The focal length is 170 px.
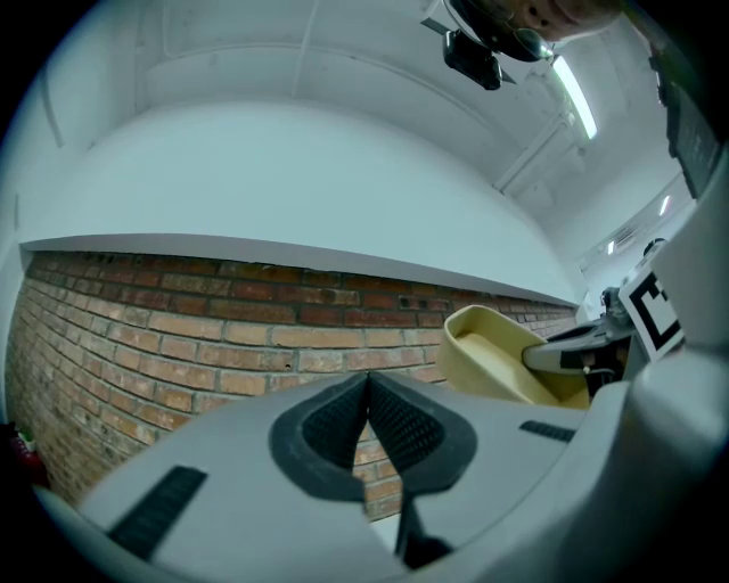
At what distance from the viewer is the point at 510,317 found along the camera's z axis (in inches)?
29.11

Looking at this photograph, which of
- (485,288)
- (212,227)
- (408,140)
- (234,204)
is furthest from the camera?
(408,140)

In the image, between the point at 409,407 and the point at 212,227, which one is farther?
the point at 212,227

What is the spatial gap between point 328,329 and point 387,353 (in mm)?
173

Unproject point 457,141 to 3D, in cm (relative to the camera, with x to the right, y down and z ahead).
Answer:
(97.6, -158.6, 134.7)

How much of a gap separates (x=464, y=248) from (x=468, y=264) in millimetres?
71

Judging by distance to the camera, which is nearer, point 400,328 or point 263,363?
point 263,363

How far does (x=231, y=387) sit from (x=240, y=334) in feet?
0.409

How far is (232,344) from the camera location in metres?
0.332

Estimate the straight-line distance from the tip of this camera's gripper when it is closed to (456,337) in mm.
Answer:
139

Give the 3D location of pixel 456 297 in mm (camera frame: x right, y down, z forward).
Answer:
(363, 27, 638)

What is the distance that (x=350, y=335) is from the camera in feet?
1.445

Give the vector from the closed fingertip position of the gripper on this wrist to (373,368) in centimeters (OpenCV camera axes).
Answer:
(1.2, 14.7, 31.1)

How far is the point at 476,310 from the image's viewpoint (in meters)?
0.196

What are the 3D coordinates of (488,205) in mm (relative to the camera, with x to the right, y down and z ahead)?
(854, -596, 973)

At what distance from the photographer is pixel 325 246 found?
0.359 metres

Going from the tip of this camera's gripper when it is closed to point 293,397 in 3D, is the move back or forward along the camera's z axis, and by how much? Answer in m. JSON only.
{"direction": "back", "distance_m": 0.037}

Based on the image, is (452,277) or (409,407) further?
(452,277)

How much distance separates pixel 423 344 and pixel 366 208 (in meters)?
0.437

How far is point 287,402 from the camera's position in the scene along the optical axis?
0.224ft

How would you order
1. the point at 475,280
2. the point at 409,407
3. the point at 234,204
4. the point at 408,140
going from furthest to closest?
the point at 408,140
the point at 475,280
the point at 234,204
the point at 409,407

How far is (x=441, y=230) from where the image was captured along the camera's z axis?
0.554m

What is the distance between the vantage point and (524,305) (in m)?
0.851

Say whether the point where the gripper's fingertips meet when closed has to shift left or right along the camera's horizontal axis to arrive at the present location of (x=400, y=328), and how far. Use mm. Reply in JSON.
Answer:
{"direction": "right", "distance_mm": 97}

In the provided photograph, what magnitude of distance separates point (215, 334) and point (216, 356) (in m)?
0.054

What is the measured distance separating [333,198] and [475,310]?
0.431 metres

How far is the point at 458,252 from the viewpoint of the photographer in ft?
1.766
